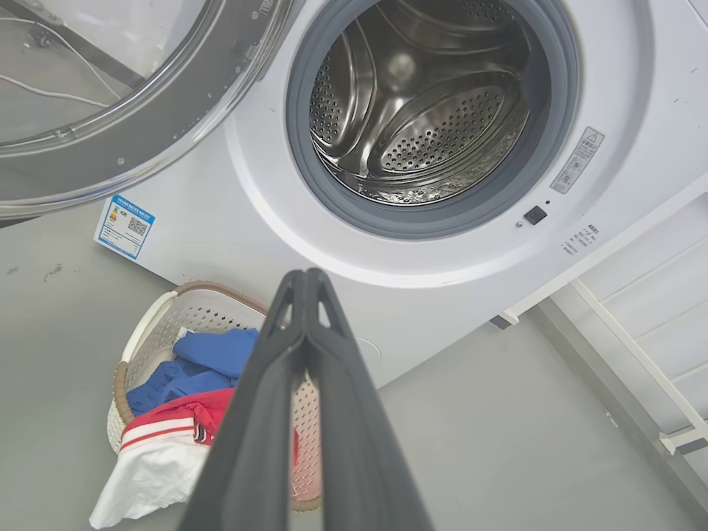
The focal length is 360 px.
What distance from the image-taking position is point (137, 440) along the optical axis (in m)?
0.32

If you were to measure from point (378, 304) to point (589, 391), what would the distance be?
57.85 inches

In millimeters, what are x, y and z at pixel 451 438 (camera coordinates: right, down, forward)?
(227, 406, 875)

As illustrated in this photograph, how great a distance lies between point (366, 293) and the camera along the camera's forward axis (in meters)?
0.60

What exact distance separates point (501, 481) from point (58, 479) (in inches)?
35.40

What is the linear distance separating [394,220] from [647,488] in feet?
5.14

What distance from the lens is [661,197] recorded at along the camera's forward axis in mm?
472

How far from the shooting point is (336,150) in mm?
843

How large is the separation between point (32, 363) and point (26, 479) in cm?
14.0

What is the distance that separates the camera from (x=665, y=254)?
1.61m

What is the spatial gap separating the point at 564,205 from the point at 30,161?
58.1 cm

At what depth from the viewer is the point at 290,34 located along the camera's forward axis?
382 millimetres

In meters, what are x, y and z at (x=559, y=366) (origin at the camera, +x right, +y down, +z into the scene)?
(0.854, 0.423, 1.581)

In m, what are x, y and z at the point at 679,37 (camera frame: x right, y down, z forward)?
(0.333, -0.233, 0.369)

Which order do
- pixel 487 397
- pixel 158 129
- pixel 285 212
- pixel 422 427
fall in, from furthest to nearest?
pixel 487 397
pixel 422 427
pixel 285 212
pixel 158 129

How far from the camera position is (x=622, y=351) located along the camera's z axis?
5.787ft

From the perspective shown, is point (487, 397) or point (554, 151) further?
point (487, 397)

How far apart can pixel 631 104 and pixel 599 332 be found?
1727mm

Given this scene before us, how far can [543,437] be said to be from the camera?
44.77 inches

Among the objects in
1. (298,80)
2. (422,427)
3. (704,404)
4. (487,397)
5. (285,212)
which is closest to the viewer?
(298,80)

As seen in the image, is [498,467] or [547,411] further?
[547,411]

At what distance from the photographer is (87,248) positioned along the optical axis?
575 millimetres
